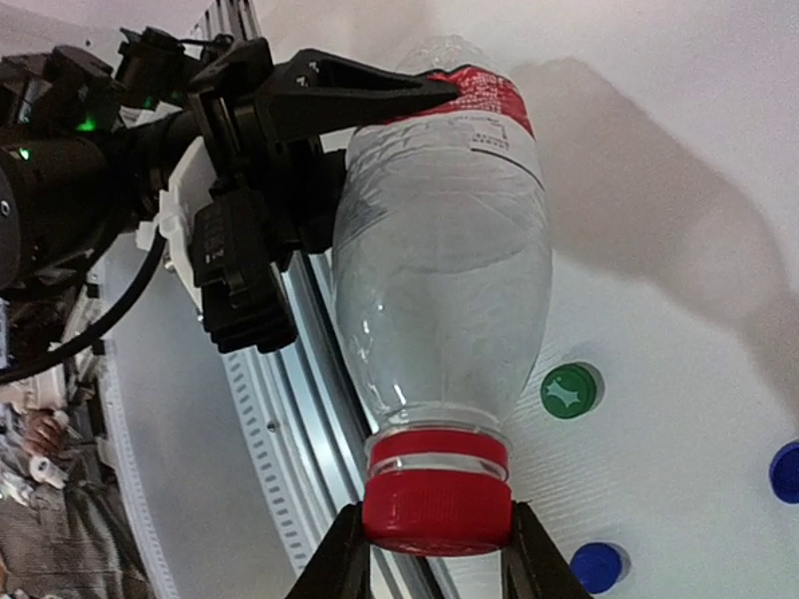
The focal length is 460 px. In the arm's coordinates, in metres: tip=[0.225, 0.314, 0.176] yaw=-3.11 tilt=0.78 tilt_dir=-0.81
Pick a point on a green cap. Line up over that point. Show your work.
Green cap: at (569, 389)
Spot straight below the gripper: (435, 526)
Offset right in the picture ≈ -0.016 m, ignoring height (the point only appears right of the landing spot because of the viewpoint)
Offset up in the picture ≈ 0.015 m
Picture right, in the arm's axes = (cos(yaw), sin(yaw)) = (cos(-3.11), sin(-3.11)) = (-1.000, -0.032)
Picture up, in the arm's axes = (-sin(yaw), cos(yaw)) = (0.032, -1.000)
Move = offset right · picture right + offset up · picture up = -0.016 · (-1.000, -0.032) + 0.015 · (0.032, -1.000) = (0.016, -0.014) m
Goal = tip + move = (0.225, 0.314) + (0.016, -0.014) = (0.241, 0.300) m
Distance to move = √(0.016² + (-0.014)²) = 0.021 m
Lined up before moving (within 0.02 m)? 0.021 ≥ 0.02, so no
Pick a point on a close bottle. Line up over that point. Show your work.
Close bottle: at (444, 257)
Spot straight below the gripper: (435, 526)
Offset right in the picture ≈ -0.007 m
Offset up in the picture ≈ 0.064 m
Picture right, in the arm's axes = (cos(yaw), sin(yaw)) = (cos(-3.11), sin(-3.11)) = (-1.000, -0.032)
Picture up, in the arm's axes = (-sin(yaw), cos(yaw)) = (0.032, -1.000)
Move = offset right · picture right + offset up · picture up = -0.007 · (-1.000, -0.032) + 0.064 · (0.032, -1.000) = (0.009, -0.064) m
Goal = tip + move = (0.225, 0.314) + (0.009, -0.064) = (0.234, 0.250) m
Distance to move = √(0.009² + (-0.064)²) = 0.065 m
Lined up before moving (within 0.02 m)? 0.065 ≥ 0.02, so no
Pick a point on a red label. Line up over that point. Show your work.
Red label: at (485, 91)
Spot straight below the gripper: (435, 526)
Offset right in the picture ≈ -0.012 m, ignoring height (the point only appears right of the landing spot because of the viewpoint)
Offset up in the picture ≈ 0.138 m
Picture right, in the arm's axes = (cos(yaw), sin(yaw)) = (cos(-3.11), sin(-3.11)) = (-1.000, -0.032)
Picture up, in the arm's axes = (-sin(yaw), cos(yaw)) = (0.032, -1.000)
Move = offset right · picture right + offset up · picture up = -0.012 · (-1.000, -0.032) + 0.138 · (0.032, -1.000) = (0.016, -0.138) m
Goal = tip + move = (0.225, 0.314) + (0.016, -0.138) = (0.241, 0.176) m
Distance to move = √(0.016² + (-0.138)²) = 0.139 m
Lined up before moving (within 0.02 m)? 0.139 ≥ 0.02, so no
